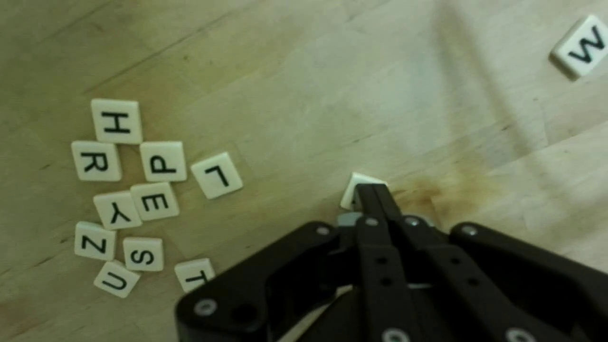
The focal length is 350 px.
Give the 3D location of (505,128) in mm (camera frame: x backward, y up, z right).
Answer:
(-165, 21, 94)

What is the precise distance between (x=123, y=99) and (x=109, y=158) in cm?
2.8

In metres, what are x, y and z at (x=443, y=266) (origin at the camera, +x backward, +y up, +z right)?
(-0.095, -0.025, 0.037)

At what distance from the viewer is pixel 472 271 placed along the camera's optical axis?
9.2 cm

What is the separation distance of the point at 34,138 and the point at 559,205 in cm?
26.0

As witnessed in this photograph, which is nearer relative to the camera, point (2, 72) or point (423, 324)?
point (423, 324)

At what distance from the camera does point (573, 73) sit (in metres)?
0.156

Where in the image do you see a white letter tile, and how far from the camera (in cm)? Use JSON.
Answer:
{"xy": [354, 185], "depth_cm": 17.4}

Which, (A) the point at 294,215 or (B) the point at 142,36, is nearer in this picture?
(B) the point at 142,36

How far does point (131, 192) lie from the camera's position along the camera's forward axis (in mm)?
166

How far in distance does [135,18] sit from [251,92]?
0.175ft

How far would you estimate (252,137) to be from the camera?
16.2cm

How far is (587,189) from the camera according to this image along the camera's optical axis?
0.592 feet

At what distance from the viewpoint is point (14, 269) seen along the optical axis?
186 millimetres

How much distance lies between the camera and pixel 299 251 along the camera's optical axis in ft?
0.354

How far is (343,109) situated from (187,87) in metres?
0.069

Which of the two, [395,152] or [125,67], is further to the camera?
[395,152]

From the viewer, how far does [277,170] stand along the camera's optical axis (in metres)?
0.169
